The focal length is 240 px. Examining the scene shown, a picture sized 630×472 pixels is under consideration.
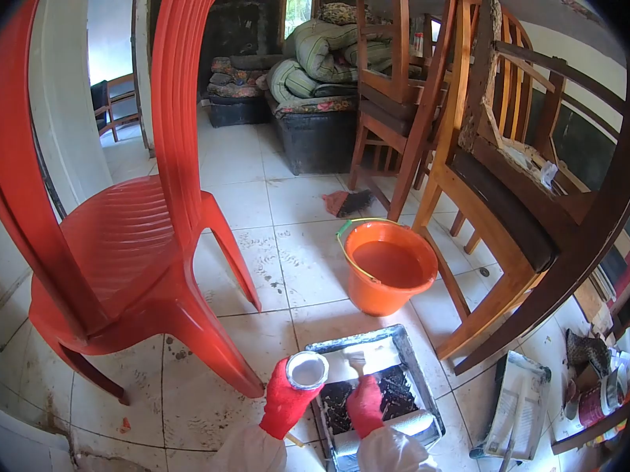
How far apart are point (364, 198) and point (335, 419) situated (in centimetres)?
95.3

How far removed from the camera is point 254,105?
196.1cm

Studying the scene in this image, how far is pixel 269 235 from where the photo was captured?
94.7 cm

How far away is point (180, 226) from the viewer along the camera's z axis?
0.264 meters

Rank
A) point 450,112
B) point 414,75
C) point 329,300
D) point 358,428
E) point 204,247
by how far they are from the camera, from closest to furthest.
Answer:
point 358,428 < point 450,112 < point 329,300 < point 204,247 < point 414,75

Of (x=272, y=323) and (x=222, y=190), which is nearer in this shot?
(x=272, y=323)

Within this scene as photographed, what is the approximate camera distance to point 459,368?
1.764ft

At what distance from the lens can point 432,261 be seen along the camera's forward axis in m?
0.651

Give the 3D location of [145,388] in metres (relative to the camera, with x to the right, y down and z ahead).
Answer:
(-0.452, 0.406, 0.436)

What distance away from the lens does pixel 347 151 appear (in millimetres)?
1220

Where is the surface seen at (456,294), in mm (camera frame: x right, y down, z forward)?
(380, 152, 559)

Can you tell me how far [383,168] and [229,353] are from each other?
129.8 centimetres

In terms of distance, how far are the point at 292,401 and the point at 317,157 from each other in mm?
1143

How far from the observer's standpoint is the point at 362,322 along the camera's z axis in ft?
2.290

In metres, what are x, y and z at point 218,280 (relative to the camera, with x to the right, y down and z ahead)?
(-0.319, 0.145, 0.749)

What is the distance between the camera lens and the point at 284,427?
11.06 inches

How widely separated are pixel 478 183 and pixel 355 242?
1.208ft

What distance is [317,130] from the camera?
1.125 meters

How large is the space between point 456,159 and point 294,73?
953 mm

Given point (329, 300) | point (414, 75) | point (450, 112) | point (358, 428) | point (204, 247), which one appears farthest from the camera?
point (414, 75)

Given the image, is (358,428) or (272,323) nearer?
(358,428)

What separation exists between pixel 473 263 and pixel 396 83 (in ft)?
2.631
